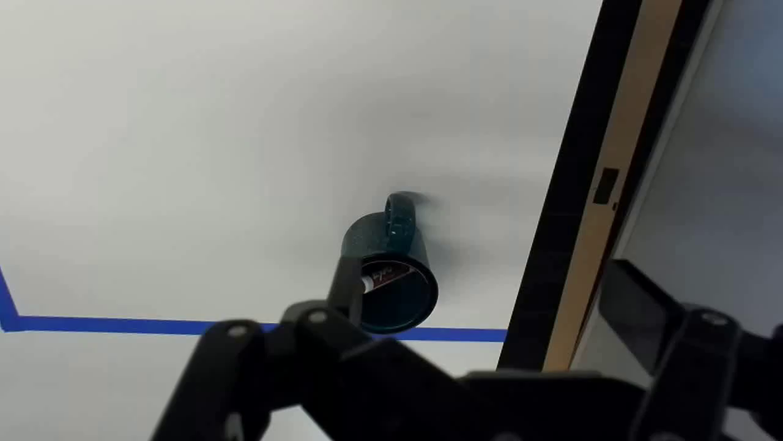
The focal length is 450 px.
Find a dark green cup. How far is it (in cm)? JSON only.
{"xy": [384, 241], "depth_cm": 43.5}
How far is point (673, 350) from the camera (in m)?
0.095
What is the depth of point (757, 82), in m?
0.806
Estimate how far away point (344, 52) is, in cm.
41.5
